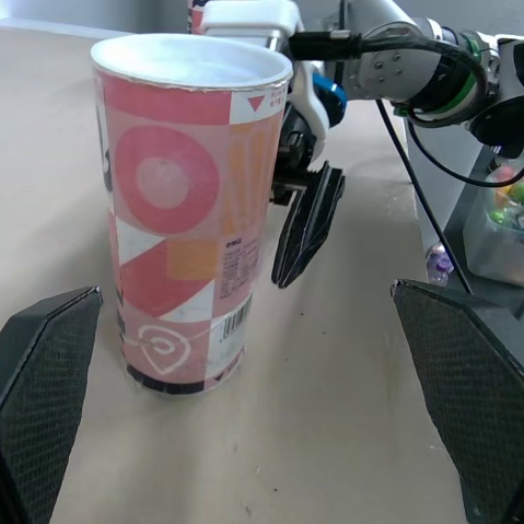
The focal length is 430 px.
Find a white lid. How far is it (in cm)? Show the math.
Location: (179, 60)
Edges: (91, 52), (291, 69)
Apparent span = sqrt((291 - 91)**2 + (69 - 52)**2) = 201 px
True span ~ 6.6 cm
Depth = focal length * true span / apparent span = 430 * 6.6 / 201 = 14.1 cm
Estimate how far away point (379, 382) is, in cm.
21.8
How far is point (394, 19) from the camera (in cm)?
29.0
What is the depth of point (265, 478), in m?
0.18
